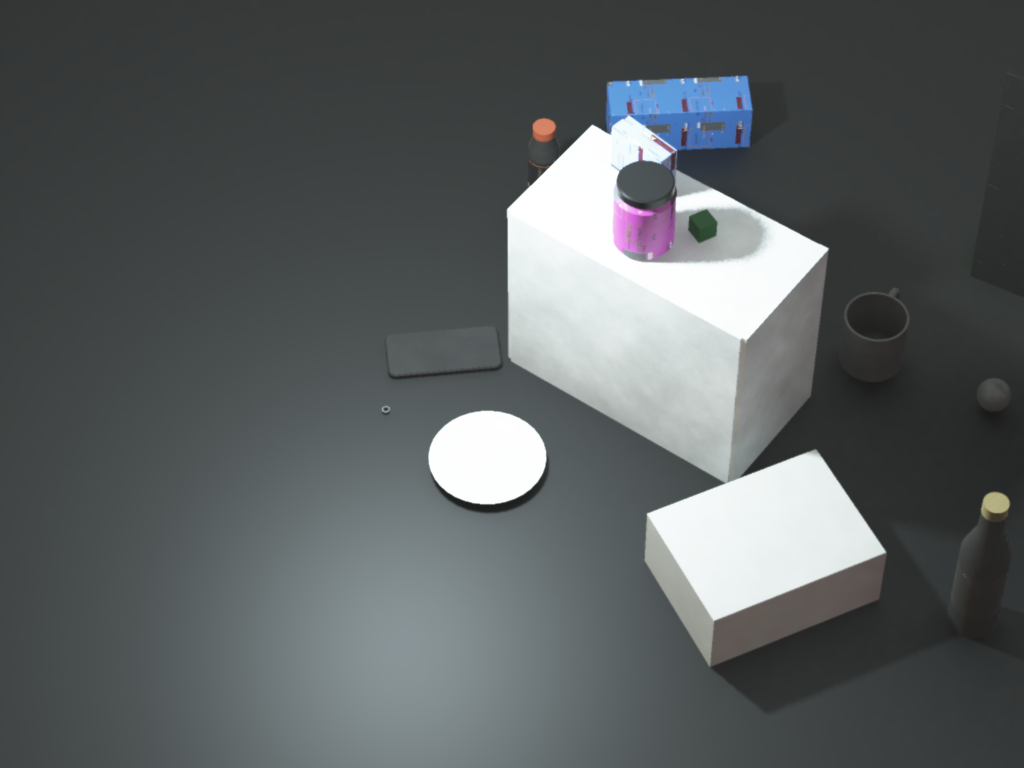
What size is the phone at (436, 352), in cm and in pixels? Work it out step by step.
Actual span: about 14.8 cm
Endpoints: (386, 357), (499, 347)
Span in pixels = sqrt((499 - 386)^2 + (357 - 347)^2) = 113 px
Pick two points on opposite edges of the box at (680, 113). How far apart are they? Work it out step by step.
Actual span: about 19.7 cm
Endpoints: (606, 117), (751, 111)
Span in pixels = sqrt((751 - 606)^2 + (117 - 111)^2) = 145 px
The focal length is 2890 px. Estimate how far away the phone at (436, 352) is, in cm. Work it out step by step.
Distance from the camera = focal length * actual span / span in pixels = 2890 * 14.8 / 113 = 378.5 cm
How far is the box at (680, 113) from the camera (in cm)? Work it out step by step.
Distance from the camera = focal length * actual span / span in pixels = 2890 * 19.7 / 145 = 392.6 cm
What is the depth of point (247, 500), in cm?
360.0
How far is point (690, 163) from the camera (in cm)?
396.3
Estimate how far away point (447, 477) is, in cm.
360.7
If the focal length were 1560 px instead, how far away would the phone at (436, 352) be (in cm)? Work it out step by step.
Distance from the camera = focal length * actual span / span in pixels = 1560 * 14.8 / 113 = 204.3 cm
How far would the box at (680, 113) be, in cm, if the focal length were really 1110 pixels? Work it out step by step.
Distance from the camera = focal length * actual span / span in pixels = 1110 * 19.7 / 145 = 150.8 cm
